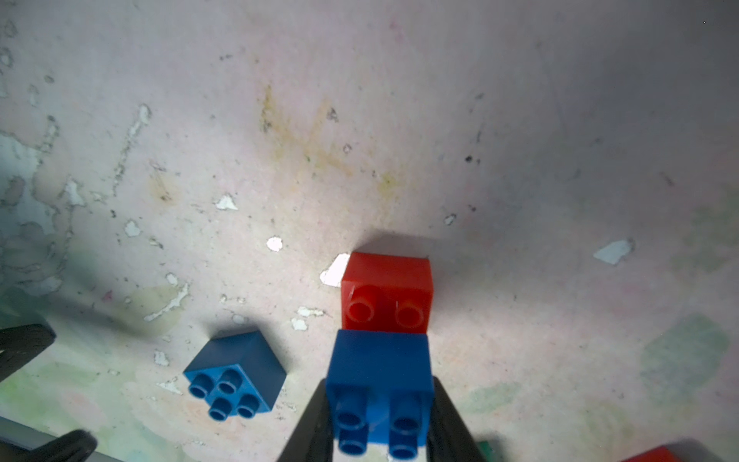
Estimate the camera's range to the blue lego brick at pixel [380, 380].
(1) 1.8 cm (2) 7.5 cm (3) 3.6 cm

2

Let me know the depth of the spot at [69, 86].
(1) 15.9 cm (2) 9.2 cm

2

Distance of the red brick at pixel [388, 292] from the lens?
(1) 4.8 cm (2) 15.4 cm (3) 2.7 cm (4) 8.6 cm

4

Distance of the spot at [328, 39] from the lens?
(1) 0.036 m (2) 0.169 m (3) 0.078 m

3

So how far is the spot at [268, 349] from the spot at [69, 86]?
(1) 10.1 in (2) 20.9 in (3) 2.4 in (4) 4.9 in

4

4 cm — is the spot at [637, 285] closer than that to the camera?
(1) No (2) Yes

1

